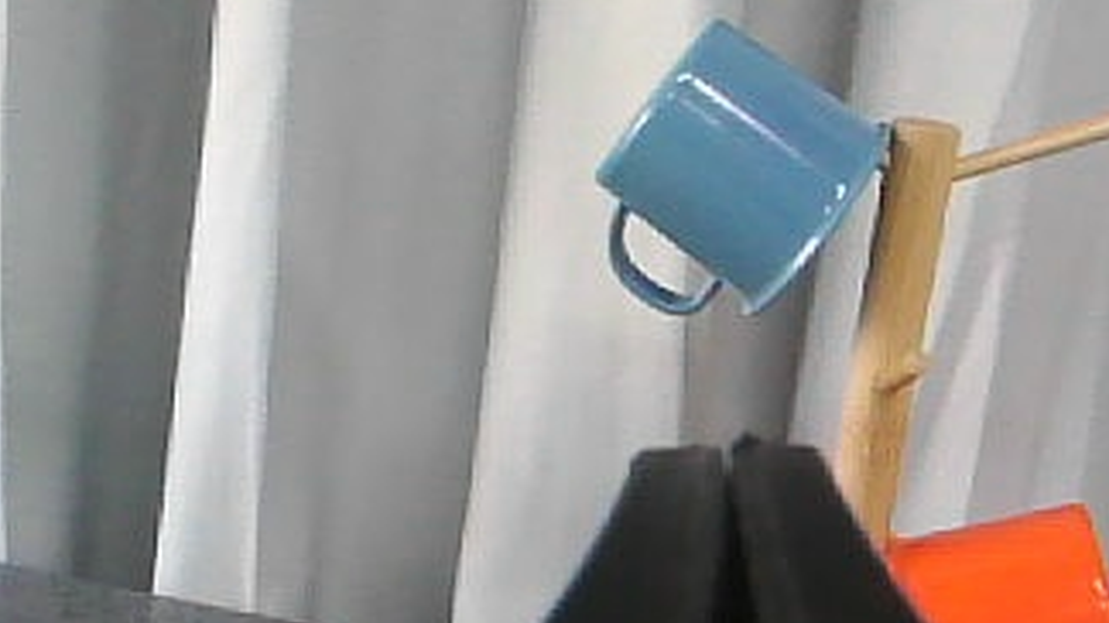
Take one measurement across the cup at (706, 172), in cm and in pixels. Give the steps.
Actual span: about 6.8 cm
Edges: (633, 119), (813, 250)
Span in the image = sqrt((813 - 633)^2 + (250 - 119)^2) = 223 px
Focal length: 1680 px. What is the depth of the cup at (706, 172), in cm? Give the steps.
Distance from the camera = focal length * actual span / span in the image = 1680 * 6.8 / 223 = 51.2 cm
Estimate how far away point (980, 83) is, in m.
0.655
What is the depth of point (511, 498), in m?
0.727
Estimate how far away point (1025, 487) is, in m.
0.694
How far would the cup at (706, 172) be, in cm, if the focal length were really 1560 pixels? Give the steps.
Distance from the camera = focal length * actual span / span in the image = 1560 * 6.8 / 223 = 47.6 cm
